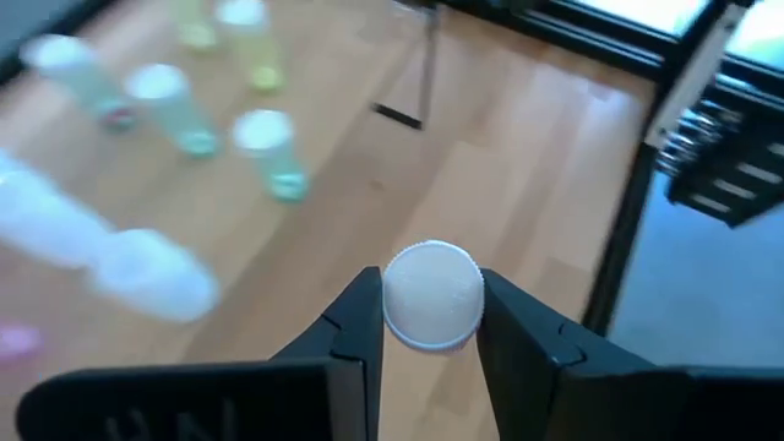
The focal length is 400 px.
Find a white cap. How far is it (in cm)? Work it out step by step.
Location: (434, 281)
Endpoints: (433, 240), (433, 350)
Apparent size = 350 − 240 = 110 px
True size ≈ 2.7 cm
Depth = focal length × true size ÷ apparent size = 400 × 2.7 ÷ 110 = 9.8 cm
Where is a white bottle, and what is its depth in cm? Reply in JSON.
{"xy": [61, 56], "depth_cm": 22.8}
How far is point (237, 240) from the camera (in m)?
0.245
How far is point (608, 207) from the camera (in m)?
0.430
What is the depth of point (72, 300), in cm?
22.7
